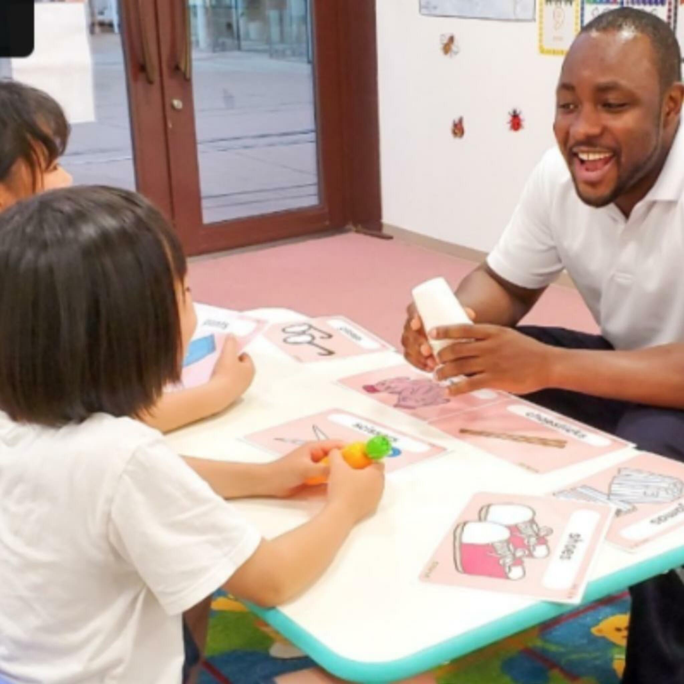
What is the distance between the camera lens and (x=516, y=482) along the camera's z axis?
1208 millimetres

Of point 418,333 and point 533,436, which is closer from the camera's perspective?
point 533,436

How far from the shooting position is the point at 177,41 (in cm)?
416

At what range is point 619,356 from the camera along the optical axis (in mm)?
1577

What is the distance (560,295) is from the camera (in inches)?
151

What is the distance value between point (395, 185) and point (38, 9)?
1624 millimetres

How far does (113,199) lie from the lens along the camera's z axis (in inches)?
39.8

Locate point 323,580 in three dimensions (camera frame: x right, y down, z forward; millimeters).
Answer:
(-18, 230, 1026)

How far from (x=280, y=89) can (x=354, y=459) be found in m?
3.83

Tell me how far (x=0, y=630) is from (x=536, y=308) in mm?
2858

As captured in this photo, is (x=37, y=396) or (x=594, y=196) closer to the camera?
(x=37, y=396)

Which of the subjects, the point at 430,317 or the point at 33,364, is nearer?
the point at 33,364

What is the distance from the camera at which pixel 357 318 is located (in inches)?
142

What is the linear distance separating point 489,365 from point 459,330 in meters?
0.07

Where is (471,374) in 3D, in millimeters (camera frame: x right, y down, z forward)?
(179, 45, 1474)

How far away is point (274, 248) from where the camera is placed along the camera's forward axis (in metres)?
4.64

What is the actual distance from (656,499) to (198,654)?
544 mm

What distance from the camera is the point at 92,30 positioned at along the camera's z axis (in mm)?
4031

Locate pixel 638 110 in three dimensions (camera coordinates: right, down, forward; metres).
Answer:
(0.47, -0.37, 1.71)

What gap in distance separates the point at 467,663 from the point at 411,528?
2.25ft

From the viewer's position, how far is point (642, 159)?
1.73 m

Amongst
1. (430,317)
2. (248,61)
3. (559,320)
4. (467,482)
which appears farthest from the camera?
(248,61)

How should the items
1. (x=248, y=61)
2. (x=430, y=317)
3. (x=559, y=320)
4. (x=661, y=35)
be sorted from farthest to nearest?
(x=248, y=61) > (x=559, y=320) > (x=661, y=35) > (x=430, y=317)
